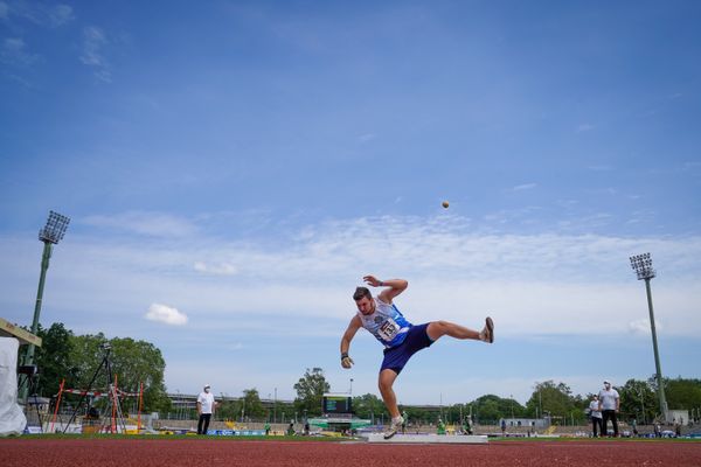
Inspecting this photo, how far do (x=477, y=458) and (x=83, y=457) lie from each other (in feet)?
15.7

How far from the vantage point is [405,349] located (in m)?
7.69

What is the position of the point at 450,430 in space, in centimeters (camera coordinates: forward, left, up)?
(6931, -1296, -2555)

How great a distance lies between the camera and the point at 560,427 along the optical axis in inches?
3083

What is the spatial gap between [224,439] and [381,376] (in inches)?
347

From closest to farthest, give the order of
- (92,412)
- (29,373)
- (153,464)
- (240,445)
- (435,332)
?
(153,464)
(435,332)
(240,445)
(29,373)
(92,412)

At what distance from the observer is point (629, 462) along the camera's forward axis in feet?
20.0

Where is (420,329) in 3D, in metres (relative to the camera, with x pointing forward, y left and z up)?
(7.57, -0.99, -1.37)

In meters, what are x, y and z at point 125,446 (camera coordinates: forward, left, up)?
(9.27, 3.90, -3.70)

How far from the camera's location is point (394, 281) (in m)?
7.35

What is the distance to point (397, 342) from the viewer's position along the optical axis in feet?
25.5

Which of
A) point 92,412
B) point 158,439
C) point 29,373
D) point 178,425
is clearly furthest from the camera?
point 178,425

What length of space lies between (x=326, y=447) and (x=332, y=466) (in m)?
4.94

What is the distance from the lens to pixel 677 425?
38531mm

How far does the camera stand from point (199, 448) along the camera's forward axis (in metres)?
8.83

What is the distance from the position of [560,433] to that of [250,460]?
249 ft

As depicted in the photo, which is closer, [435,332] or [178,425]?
[435,332]

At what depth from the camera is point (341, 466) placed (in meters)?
5.03

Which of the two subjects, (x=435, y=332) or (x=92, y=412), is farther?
(x=92, y=412)

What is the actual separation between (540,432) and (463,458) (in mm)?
75900

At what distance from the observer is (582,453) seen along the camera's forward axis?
7930 millimetres

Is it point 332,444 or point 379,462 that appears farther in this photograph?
point 332,444

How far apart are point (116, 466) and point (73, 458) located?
160 centimetres
